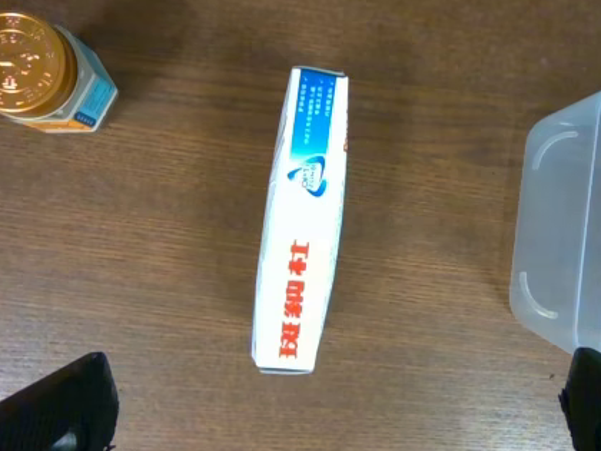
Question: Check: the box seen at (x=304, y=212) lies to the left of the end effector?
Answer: Yes

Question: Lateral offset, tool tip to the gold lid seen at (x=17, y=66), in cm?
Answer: Left 12.3 cm

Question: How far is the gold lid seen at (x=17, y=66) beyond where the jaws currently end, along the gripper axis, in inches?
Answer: 4.3 in

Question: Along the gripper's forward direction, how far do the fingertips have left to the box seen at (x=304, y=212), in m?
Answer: 0.097 m

